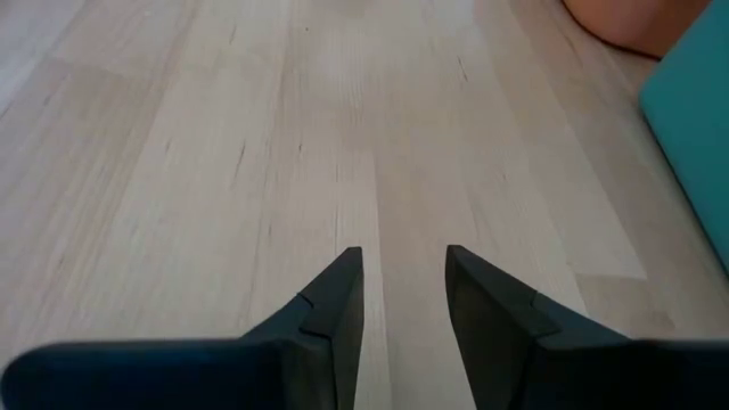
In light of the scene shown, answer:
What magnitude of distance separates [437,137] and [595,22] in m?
0.246

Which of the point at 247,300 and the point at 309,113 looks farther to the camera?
the point at 309,113

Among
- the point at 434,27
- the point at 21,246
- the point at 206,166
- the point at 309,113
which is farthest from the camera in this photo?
the point at 434,27

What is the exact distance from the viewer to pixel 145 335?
0.108m

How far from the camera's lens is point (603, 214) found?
0.202 metres

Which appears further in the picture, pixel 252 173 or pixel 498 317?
pixel 252 173

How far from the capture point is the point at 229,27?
201 mm

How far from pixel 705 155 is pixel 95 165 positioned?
31.1cm

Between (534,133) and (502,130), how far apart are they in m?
0.023

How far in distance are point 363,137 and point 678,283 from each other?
0.576 feet

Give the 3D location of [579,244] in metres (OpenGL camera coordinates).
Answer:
(0.105, -0.018, -0.183)

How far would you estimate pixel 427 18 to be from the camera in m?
0.274

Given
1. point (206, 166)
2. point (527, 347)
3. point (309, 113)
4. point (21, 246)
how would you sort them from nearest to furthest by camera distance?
point (527, 347) < point (21, 246) < point (206, 166) < point (309, 113)

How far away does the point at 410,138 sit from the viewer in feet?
0.629

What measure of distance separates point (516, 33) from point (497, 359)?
304mm

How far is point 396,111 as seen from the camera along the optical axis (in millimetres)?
202

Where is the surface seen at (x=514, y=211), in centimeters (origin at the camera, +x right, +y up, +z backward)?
(7.3, -0.2, -18.3)

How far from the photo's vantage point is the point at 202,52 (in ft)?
0.602

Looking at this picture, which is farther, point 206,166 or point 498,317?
point 206,166

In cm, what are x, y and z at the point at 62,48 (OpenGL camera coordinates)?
(-13.1, 6.9, -15.9)

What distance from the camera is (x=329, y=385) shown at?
0.193ft

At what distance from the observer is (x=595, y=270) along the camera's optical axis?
176 mm

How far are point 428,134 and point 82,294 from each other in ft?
0.526
